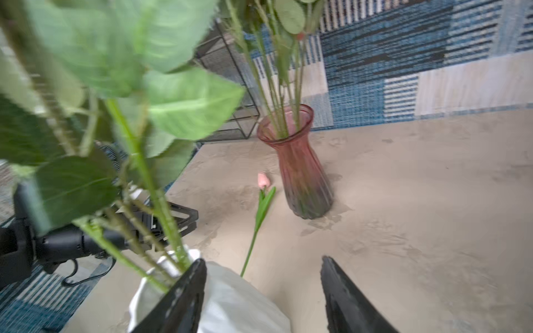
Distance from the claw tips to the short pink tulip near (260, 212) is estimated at 38.9 centimeters.
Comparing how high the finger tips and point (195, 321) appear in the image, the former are higher.
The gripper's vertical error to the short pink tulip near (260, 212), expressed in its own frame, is 22.8 centimeters down.
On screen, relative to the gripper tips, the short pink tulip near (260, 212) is higher.
